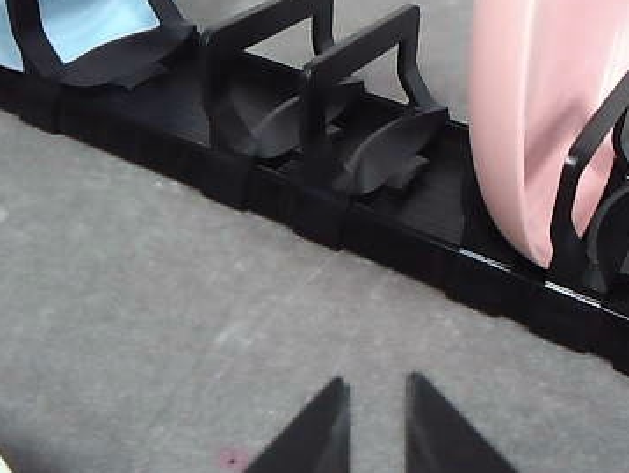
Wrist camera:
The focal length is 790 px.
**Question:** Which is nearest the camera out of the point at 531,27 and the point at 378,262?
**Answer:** The point at 531,27, I think.

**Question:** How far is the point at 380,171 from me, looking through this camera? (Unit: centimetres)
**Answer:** It's about 37.0cm away.

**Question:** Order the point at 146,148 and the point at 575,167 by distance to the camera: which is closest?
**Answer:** Pretty sure it's the point at 575,167.

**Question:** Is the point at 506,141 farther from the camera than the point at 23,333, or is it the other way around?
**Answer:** The point at 23,333 sits farther back.

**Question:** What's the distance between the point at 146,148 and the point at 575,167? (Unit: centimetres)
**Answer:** 20.6cm or so.

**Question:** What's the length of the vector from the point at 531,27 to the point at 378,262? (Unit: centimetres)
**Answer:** My estimate is 14.3cm.

